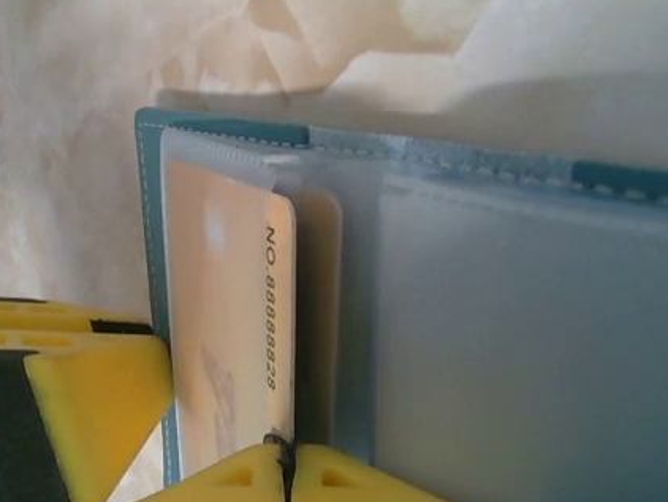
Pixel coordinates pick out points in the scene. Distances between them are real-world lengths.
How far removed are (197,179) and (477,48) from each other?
0.181ft

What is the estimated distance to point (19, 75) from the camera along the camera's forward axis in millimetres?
211

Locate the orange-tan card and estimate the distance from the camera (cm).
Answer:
[231,303], 10.6 cm

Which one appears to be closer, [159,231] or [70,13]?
[159,231]

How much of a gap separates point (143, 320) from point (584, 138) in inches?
4.86

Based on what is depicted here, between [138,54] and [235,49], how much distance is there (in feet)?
0.134

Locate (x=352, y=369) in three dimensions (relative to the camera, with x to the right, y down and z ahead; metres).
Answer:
(0.003, 0.017, 0.092)

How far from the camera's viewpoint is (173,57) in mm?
133

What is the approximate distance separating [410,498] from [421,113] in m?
0.050

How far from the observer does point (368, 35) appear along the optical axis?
9.1 centimetres

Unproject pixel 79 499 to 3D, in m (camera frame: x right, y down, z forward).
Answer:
(-0.049, 0.048, 0.117)

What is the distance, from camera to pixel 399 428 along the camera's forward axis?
8.7 centimetres

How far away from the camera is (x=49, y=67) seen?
0.620 ft

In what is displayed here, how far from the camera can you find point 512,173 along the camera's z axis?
77 mm

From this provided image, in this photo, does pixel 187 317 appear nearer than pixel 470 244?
No

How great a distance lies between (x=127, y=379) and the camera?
0.129m

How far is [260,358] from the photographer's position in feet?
0.324

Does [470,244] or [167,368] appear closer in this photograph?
[470,244]
